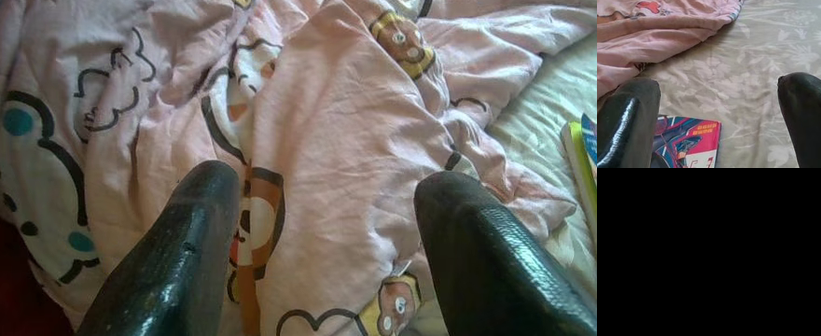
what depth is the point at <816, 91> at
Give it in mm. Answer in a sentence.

It's about 76 millimeters away.

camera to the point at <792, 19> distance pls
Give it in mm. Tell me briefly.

Roughly 695 millimeters.

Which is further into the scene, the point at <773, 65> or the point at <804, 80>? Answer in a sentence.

That's the point at <773, 65>.

